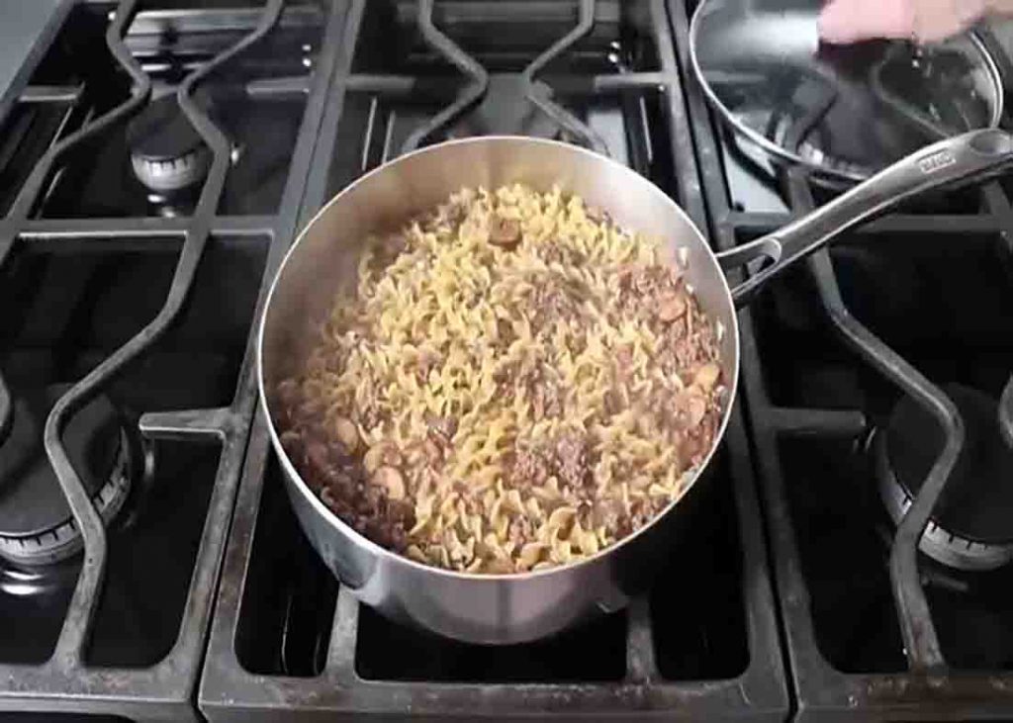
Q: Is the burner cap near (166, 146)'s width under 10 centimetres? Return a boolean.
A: true
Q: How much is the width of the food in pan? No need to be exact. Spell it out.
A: twenty-three centimetres
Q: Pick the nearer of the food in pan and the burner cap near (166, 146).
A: the food in pan
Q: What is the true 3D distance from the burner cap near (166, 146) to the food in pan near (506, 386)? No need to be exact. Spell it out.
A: thirty-one centimetres
